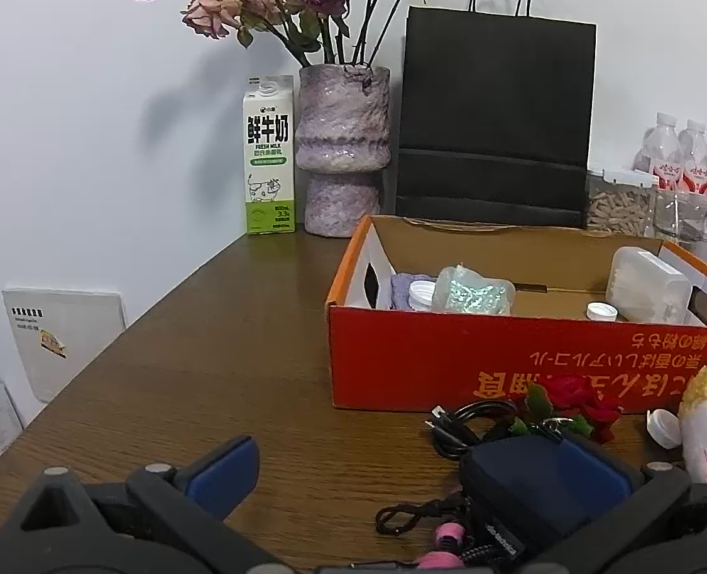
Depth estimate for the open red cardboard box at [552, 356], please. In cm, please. Roughly 25.4 cm.
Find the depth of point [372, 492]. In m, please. Roughly 0.224 m.
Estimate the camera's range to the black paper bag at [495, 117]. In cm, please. Roughly 57.0 cm.
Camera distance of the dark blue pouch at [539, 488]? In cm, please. Roughly 16.7 cm.
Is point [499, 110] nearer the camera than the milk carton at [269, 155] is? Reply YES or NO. YES.
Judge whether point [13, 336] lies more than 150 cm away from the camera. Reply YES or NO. NO.
